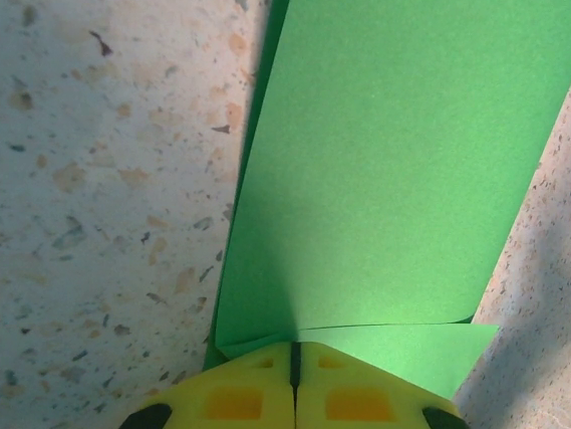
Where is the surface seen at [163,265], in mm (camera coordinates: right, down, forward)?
(-22, 9, 69)

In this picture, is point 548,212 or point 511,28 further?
point 548,212

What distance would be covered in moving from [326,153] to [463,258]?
0.068 metres

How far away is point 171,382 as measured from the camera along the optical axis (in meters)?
0.077

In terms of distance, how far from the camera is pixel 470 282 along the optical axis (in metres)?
0.128

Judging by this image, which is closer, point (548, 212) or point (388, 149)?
point (388, 149)

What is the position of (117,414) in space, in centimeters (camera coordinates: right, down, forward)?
(-3.1, 3.7, 7.2)

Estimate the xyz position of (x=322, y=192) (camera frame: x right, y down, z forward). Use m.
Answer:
(0.008, -0.005, 0.083)

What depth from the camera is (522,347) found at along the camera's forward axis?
18.6cm

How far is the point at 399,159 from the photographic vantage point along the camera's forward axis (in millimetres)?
93

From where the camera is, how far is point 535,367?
20.8cm

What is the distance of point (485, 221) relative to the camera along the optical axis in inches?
4.79

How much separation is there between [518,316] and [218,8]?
0.177 m

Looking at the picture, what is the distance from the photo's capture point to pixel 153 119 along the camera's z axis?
2.39 inches

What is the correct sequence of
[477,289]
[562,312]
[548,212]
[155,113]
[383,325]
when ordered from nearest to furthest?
1. [155,113]
2. [383,325]
3. [477,289]
4. [548,212]
5. [562,312]

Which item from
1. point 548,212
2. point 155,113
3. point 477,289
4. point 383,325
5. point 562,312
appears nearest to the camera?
point 155,113

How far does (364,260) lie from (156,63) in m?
0.064

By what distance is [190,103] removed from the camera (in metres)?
0.063

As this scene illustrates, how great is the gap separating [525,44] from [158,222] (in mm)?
106

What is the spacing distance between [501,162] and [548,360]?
0.539 feet

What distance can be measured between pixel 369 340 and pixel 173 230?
2.65 inches

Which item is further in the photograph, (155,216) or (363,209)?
(363,209)

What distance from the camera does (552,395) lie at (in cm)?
24.5
